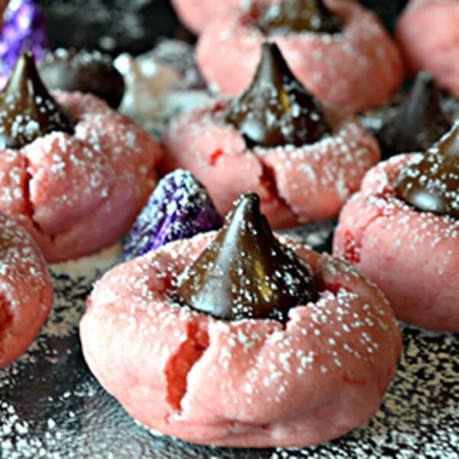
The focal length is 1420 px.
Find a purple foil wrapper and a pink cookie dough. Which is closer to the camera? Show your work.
Purple foil wrapper: pixel (172, 214), depth ≈ 24.9 cm
Pink cookie dough: pixel (240, 354), depth ≈ 20.9 cm
Depths: 20.9 < 24.9
Answer: pink cookie dough
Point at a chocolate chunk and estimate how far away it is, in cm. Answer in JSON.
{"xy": [246, 271], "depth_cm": 21.7}
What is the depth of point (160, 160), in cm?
28.3
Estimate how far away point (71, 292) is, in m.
0.26
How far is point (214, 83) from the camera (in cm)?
33.0
